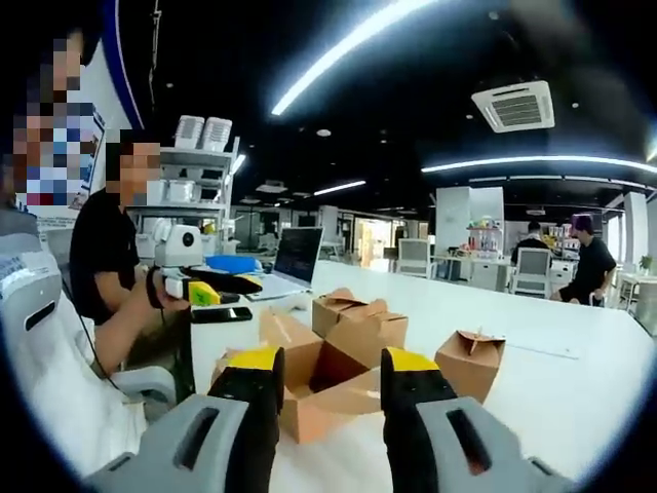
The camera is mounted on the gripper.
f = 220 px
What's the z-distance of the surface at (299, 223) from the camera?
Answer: I'd say 584.3 cm.
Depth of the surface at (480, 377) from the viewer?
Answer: Approximately 18.8 cm.
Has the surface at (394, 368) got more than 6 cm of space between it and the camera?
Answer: yes
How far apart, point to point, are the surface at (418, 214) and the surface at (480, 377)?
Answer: 588.5 cm
